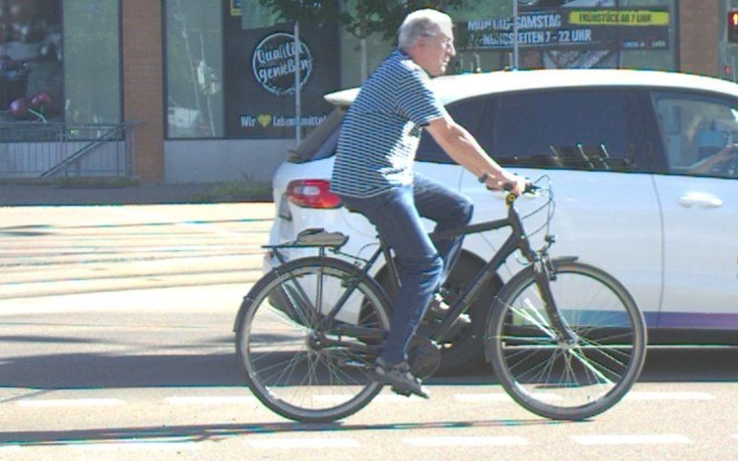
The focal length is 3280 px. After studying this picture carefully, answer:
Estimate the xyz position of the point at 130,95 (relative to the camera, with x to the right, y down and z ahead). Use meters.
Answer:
(-4.62, -2.60, 63.52)

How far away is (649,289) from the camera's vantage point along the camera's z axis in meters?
16.5

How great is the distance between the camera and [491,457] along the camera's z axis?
13.3m

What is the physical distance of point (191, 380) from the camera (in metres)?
16.3

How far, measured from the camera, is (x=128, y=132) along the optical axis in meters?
63.5

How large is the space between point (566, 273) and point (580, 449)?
113 centimetres

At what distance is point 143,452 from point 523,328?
1.97 meters

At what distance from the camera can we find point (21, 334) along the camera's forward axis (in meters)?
19.0

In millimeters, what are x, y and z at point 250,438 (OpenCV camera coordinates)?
(-503, 874, 13942)

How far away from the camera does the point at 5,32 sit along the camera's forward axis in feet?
208

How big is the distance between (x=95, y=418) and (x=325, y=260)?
4.18ft

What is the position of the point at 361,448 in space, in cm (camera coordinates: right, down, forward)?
(-3, 89, 1356)

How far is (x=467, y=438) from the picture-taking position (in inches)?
549

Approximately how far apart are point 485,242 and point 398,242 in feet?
1.27

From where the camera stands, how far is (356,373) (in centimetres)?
1423

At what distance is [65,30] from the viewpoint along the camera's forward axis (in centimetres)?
6341
